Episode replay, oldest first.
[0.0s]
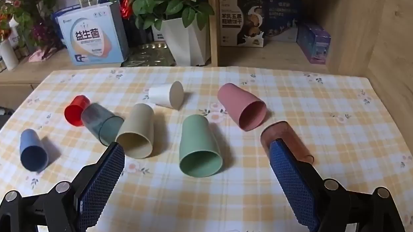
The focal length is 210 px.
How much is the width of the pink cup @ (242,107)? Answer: about 6.4 centimetres
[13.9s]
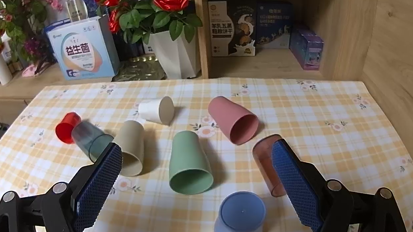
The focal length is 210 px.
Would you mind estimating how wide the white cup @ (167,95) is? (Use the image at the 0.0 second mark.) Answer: about 5.5 centimetres
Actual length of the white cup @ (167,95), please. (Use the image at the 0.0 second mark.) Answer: about 8.6 centimetres
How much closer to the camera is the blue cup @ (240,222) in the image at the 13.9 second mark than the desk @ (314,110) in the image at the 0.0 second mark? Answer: 25.9 centimetres
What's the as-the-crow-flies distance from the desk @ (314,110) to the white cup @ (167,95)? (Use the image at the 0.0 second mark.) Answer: about 35.9 centimetres
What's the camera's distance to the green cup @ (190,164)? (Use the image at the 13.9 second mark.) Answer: about 29.7 centimetres
